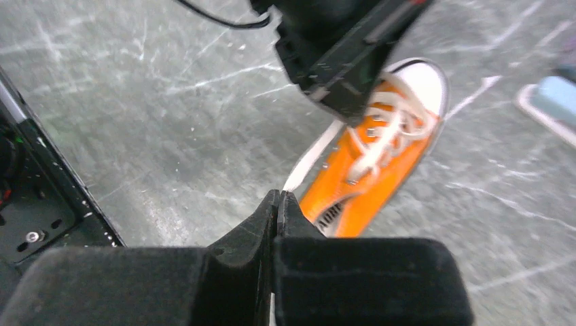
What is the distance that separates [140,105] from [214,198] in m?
0.123

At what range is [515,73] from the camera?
1.100 ft

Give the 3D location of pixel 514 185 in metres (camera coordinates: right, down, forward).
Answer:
(0.245, 0.026, 0.323)

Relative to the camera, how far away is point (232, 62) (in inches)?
12.29

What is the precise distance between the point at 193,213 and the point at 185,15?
0.689ft

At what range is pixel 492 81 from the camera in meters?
0.332

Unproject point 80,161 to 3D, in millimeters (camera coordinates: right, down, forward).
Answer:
(-212, 0, 291)

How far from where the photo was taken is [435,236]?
31.0 cm

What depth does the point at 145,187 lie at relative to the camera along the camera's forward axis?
293 mm

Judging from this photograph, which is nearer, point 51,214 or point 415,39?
point 51,214

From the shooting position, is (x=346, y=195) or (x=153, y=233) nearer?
(x=346, y=195)

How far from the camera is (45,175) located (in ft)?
0.911

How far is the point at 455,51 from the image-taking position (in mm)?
332

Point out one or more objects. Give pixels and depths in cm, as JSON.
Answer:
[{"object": "sneaker", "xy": [370, 180], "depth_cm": 25.2}]

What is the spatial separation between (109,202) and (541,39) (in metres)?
0.510

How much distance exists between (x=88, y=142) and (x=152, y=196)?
85mm

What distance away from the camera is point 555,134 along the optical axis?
33.0 cm

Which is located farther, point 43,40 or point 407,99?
point 43,40
